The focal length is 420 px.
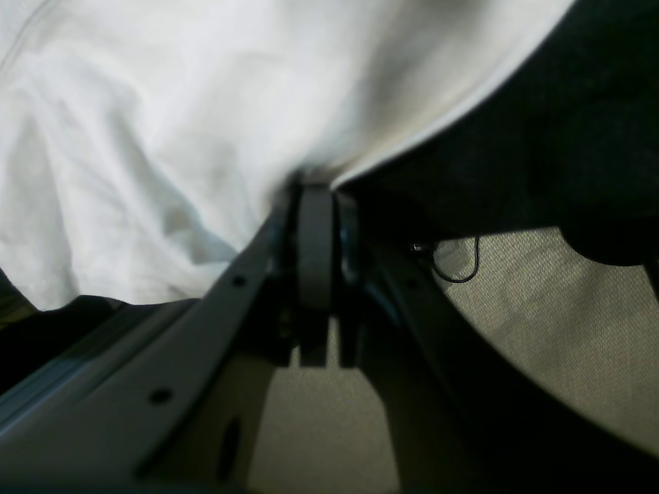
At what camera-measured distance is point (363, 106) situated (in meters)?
0.10

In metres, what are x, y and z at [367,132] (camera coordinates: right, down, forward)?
(0.009, -0.028, 0.104)

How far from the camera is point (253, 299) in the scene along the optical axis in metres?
0.08

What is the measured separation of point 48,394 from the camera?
0.889 ft

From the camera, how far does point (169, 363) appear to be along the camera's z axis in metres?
0.06

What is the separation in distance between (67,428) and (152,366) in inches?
0.54

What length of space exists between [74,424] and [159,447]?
0.01 meters

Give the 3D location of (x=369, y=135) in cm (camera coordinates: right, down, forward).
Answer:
(1.0, -2.8, 10.4)

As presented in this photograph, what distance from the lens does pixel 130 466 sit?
4.6 centimetres

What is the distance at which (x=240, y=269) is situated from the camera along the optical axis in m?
0.09

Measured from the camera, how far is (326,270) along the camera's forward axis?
0.297 feet

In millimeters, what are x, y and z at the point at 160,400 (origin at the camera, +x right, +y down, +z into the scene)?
(-24, 22, 58)

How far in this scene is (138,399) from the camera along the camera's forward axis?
0.06 meters

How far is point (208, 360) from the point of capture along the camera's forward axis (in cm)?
6.3
